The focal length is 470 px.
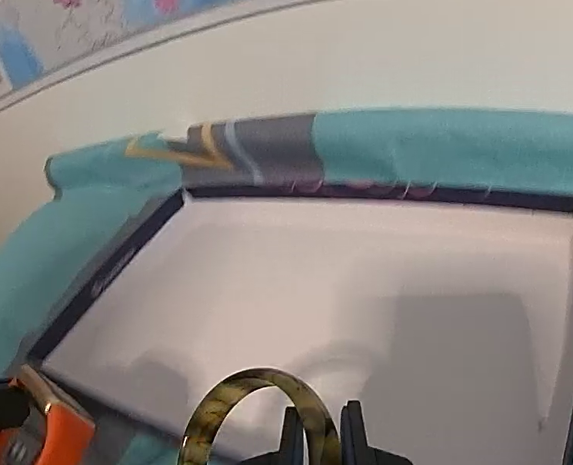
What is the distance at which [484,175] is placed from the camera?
1.033ft

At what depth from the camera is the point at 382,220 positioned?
11.57 inches

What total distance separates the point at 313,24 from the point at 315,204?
14.4 cm

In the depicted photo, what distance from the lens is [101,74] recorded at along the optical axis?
1.587 ft

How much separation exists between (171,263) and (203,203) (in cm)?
5.8

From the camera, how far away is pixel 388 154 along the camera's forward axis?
350 mm

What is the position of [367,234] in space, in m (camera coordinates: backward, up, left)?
(-0.296, -0.001, -0.051)

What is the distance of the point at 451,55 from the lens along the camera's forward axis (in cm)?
30.2

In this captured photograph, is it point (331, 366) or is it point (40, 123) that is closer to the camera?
point (331, 366)

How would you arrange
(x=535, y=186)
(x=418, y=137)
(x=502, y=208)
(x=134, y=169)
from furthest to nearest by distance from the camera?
(x=134, y=169)
(x=418, y=137)
(x=535, y=186)
(x=502, y=208)

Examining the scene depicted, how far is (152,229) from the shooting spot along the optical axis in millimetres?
356

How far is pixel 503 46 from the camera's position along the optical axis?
27.7 cm

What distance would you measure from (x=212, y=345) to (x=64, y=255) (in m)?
0.253

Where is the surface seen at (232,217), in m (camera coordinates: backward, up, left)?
(-0.360, 0.012, 0.041)

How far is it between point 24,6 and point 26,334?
1.320 ft

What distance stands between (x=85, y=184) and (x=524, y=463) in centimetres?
57.1

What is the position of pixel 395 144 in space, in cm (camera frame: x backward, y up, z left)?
(-34.3, 6.7, -8.0)

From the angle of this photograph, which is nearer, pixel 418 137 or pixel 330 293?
pixel 330 293

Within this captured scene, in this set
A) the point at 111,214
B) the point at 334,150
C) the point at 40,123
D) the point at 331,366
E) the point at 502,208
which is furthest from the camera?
the point at 40,123

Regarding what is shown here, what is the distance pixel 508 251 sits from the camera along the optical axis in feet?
0.804

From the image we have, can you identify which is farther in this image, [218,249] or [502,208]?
[218,249]

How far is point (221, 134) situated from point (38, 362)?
25.7cm

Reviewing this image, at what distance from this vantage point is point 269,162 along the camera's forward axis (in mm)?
419
